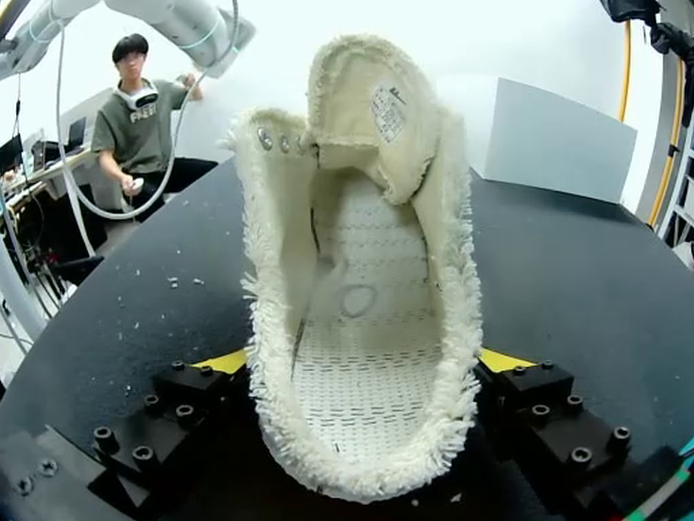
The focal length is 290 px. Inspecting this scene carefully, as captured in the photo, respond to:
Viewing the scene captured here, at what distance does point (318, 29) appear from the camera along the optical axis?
110.8cm

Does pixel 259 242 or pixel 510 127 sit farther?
pixel 510 127

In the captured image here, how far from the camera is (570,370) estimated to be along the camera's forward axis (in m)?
0.10

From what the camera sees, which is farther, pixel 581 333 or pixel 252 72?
pixel 252 72

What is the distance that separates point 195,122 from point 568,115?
178.5 cm

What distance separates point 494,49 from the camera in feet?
3.50

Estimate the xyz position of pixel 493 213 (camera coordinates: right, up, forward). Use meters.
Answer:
(0.146, 0.047, 0.257)

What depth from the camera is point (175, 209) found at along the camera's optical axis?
27.0 centimetres

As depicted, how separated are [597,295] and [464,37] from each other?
1.56m

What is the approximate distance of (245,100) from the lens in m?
1.34

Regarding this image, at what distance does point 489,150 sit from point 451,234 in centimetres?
31.1

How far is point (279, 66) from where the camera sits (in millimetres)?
1230

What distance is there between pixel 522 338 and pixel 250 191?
0.15m

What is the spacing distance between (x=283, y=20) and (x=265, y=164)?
5.172 ft

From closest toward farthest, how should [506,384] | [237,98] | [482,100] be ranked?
[506,384] → [482,100] → [237,98]

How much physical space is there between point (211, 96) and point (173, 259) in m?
1.60

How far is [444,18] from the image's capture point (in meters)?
1.01

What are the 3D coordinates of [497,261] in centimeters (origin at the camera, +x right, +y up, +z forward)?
(10.8, -0.2, 18.7)

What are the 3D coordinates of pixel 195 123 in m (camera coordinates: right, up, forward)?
(-0.932, 0.807, 1.408)

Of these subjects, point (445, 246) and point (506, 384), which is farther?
point (445, 246)

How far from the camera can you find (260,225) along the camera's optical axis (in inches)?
3.70

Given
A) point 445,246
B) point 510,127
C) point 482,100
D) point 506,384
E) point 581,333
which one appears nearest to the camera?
point 506,384

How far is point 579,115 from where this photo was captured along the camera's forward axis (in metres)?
0.26
